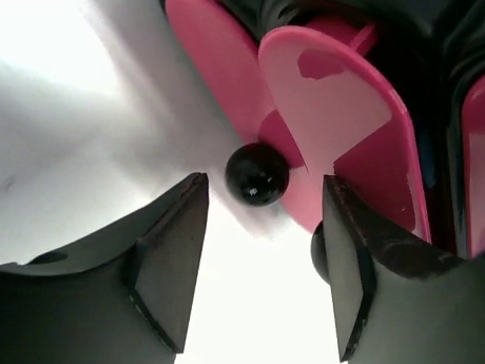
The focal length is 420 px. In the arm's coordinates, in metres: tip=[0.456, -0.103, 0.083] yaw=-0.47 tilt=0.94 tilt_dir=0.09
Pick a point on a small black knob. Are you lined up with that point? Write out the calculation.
Small black knob: at (256, 172)
Going straight down, the gripper lands at: (155, 131)
Error right in the image ≈ 0.021 m
Error up in the image ≈ -0.015 m
Image right, in the arm's axes = (cos(yaw), sin(yaw)) = (cos(-0.47), sin(-0.47)) = (0.892, -0.453)
Image up, in the arm's axes = (-sin(yaw), cos(yaw)) = (0.453, 0.892)
Move = error right × image right + error up × image up = 0.021 × (0.892, -0.453) + (-0.015) × (0.453, 0.892) = (0.012, -0.023) m
Goal = tip + move = (0.456, -0.103) + (0.012, -0.023) = (0.468, -0.126) m
Length of the move = √(0.012² + (-0.023)²) = 0.026 m
Lined up (within 0.02 m)? 0.026 ≥ 0.02, so no
